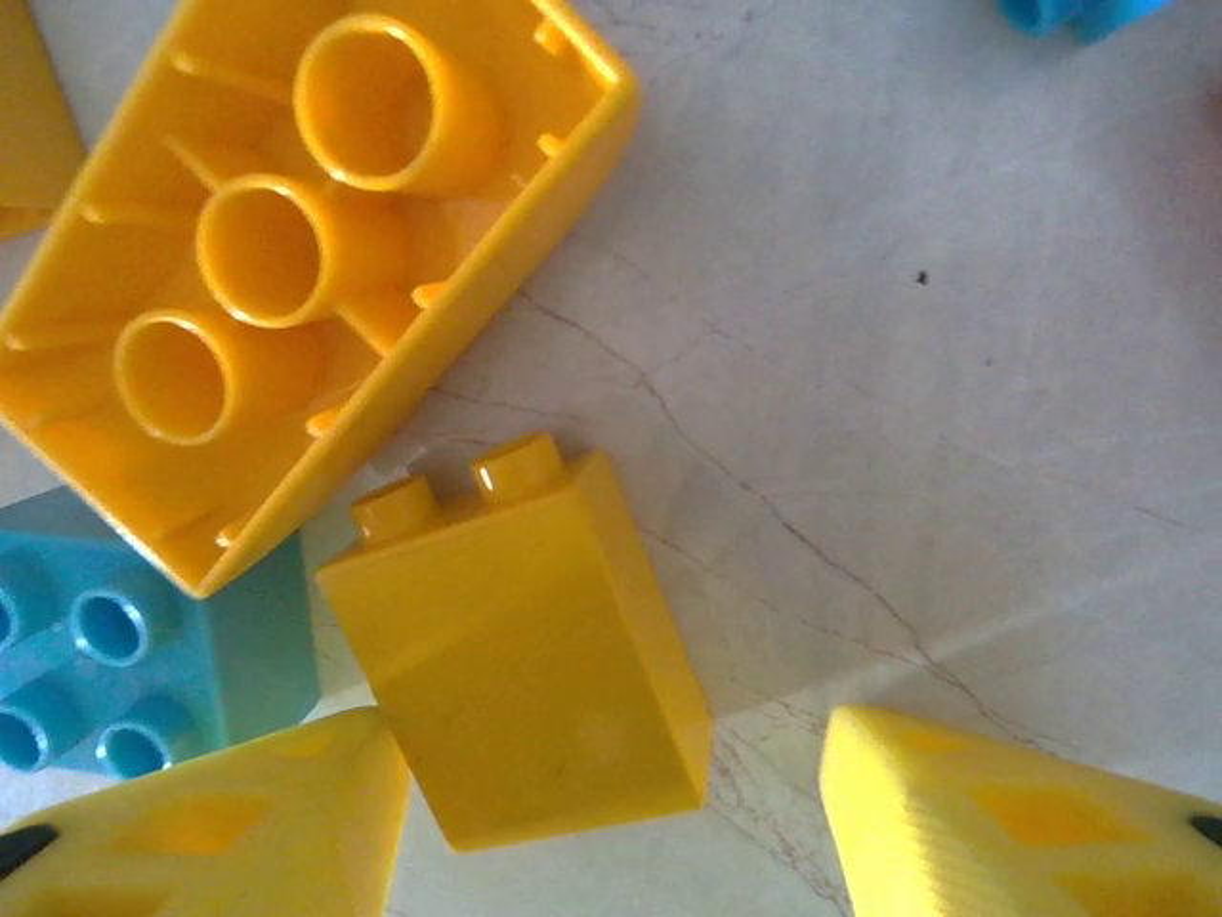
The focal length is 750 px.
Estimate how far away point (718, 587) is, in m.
0.09
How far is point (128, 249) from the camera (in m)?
0.07
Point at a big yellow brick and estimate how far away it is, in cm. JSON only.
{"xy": [316, 268], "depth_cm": 7.0}
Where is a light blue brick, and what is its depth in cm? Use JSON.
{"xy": [115, 660], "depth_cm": 7.9}
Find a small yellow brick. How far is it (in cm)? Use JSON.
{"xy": [516, 640], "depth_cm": 7.8}
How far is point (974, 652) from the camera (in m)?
0.09
